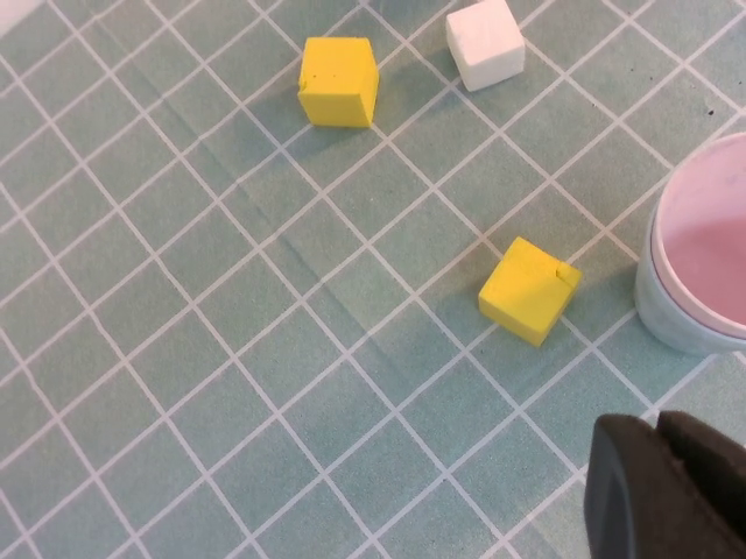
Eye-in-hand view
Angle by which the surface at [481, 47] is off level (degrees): 2°
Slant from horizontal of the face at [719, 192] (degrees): 86°
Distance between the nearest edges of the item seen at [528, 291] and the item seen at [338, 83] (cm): 11.4 centimeters
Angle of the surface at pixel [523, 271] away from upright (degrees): 89°
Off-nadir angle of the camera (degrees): 19°
